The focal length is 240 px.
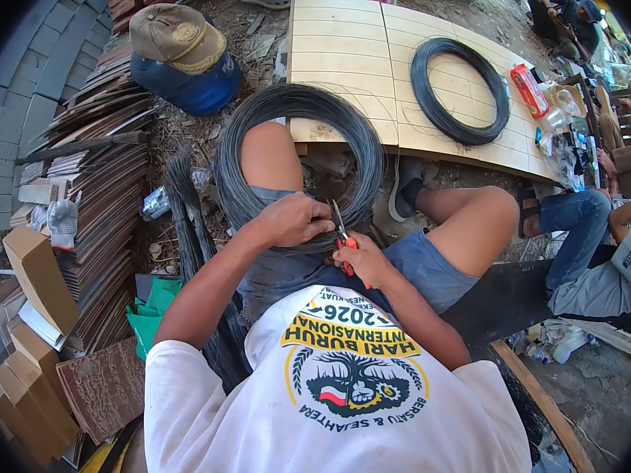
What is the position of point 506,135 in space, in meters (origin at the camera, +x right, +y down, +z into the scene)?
(0.581, -0.313, 0.518)

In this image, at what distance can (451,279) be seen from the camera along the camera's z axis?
380 mm

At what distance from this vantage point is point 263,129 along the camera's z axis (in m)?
0.425

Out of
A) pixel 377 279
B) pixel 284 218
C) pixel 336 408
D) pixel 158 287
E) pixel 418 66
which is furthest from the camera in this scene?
pixel 158 287

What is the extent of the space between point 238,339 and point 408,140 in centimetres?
65.4

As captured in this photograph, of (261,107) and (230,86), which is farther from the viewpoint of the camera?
(230,86)

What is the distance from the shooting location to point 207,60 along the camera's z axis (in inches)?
16.54

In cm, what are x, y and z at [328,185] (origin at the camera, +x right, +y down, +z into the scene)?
(4.4, -17.1, 80.7)

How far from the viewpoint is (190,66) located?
412 millimetres

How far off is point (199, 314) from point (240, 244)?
0.121m

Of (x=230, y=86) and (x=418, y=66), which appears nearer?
(x=418, y=66)

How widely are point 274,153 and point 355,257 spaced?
0.236 meters

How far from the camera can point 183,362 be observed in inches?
9.81

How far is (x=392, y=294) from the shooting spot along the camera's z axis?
1.305 ft

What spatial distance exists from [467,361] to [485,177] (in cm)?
82.6

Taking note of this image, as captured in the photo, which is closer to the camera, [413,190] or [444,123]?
[444,123]

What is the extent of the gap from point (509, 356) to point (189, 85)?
1531 millimetres

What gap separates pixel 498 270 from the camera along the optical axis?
25.78 inches

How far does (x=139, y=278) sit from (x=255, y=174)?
0.494m

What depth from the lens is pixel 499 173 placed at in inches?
32.60

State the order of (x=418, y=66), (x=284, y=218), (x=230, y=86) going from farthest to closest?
(x=230, y=86) > (x=418, y=66) > (x=284, y=218)

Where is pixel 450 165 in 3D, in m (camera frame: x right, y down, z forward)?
(0.527, -0.282, 0.816)

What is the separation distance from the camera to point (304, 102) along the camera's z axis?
46.8cm
